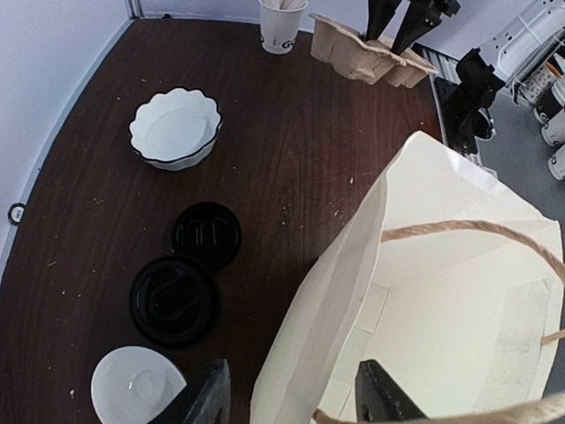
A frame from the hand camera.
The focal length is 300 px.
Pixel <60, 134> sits forty-one centimetres from the camera.
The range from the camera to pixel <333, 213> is forty-one centimetres.
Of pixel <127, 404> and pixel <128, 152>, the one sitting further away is pixel <128, 152>.
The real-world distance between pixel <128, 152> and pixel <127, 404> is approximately thirty-six centimetres.
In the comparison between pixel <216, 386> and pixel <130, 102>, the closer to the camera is pixel <216, 386>.
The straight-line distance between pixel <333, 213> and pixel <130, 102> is forty centimetres.
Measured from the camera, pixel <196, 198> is forty centimetres away.
